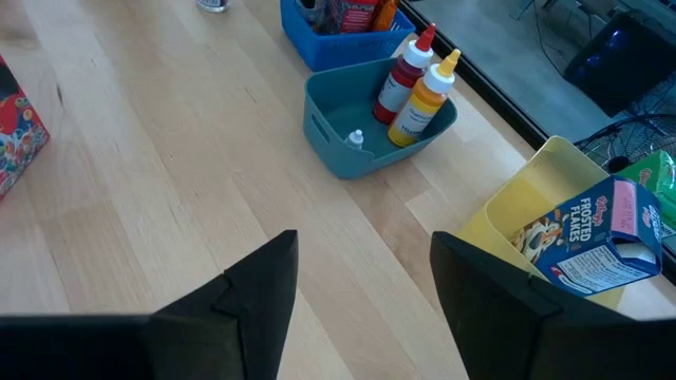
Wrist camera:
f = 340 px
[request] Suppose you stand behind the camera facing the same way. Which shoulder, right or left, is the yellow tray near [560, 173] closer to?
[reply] Right
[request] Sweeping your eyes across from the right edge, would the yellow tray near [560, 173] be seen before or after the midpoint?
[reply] Before
